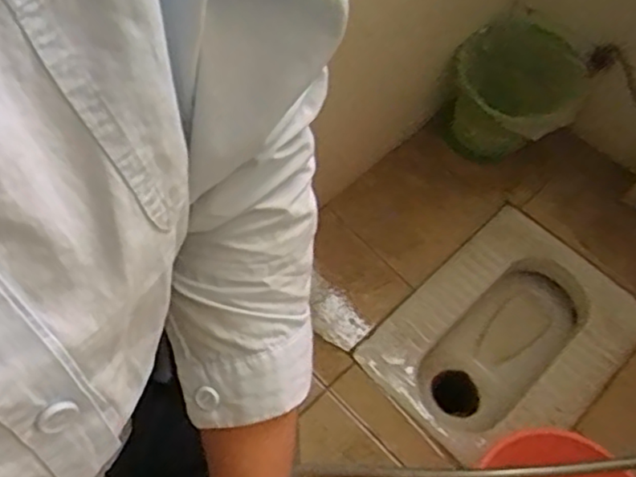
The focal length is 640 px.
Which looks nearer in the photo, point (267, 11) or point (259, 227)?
point (267, 11)

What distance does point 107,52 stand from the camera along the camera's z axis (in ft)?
0.520

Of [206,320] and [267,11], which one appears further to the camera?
[206,320]

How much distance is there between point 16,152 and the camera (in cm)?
15.1

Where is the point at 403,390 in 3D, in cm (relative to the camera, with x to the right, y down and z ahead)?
(15.9, 28.9, 126.4)

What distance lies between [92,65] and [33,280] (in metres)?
0.061

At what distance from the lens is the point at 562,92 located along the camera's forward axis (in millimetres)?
1220

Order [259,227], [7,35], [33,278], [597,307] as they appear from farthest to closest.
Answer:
[597,307] → [259,227] → [33,278] → [7,35]

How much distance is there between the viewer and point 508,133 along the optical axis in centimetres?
129.6

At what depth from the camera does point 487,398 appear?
1380 mm

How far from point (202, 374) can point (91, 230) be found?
162 mm

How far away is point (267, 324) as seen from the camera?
32.2 cm

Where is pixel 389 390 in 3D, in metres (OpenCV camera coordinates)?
(0.131, 0.285, 1.244)

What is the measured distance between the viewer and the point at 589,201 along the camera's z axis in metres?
1.535

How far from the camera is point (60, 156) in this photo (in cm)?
16.6

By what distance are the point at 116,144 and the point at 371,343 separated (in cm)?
113.8

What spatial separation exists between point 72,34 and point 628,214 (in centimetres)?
152.7

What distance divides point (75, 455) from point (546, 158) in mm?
1506

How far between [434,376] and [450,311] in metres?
0.173

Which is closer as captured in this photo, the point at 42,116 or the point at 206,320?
the point at 42,116

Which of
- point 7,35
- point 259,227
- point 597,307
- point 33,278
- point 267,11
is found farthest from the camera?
point 597,307

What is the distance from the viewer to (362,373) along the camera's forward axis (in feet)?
4.052

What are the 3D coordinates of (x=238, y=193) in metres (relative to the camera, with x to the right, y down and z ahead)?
(-0.036, -0.020, 0.284)
